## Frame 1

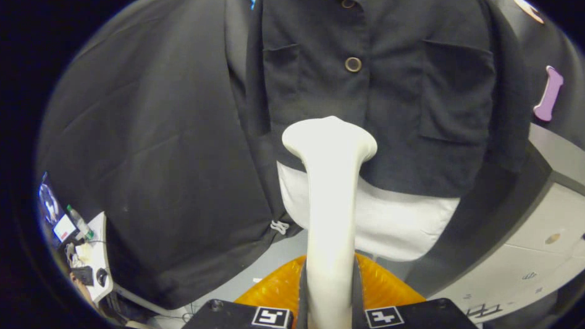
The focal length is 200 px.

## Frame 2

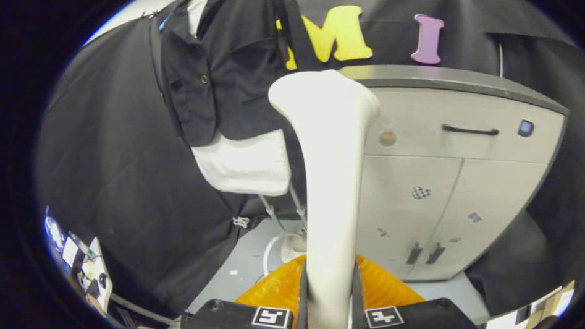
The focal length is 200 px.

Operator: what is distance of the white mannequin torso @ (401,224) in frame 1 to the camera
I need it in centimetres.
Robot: 27.0 cm
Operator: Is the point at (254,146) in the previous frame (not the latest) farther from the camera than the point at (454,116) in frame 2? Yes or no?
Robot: yes
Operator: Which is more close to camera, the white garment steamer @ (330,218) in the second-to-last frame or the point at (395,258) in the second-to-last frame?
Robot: the white garment steamer @ (330,218) in the second-to-last frame
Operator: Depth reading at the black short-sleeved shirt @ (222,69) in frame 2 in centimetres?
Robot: 38.1 cm
